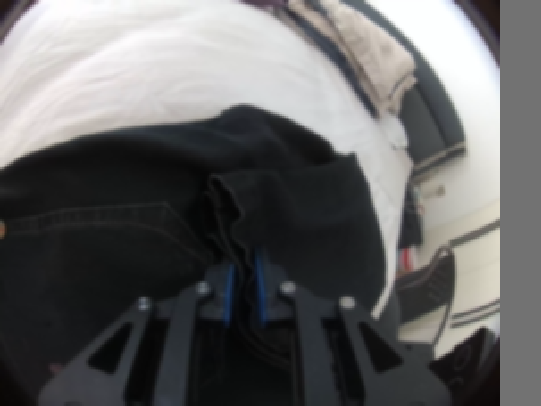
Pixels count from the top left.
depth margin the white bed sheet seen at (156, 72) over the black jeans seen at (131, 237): 0.060 m.
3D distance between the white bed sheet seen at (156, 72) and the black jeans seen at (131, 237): 0.182 m.
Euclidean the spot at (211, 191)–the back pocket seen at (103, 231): 0.077 m.
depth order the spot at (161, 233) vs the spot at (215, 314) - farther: The spot at (161, 233).
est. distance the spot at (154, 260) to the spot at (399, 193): 0.892 m.
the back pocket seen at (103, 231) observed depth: 0.097 m.
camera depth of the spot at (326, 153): 0.219 m.
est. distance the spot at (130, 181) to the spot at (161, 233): 0.040 m.
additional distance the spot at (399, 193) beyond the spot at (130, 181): 0.523 m.
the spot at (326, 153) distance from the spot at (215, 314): 0.216 m.
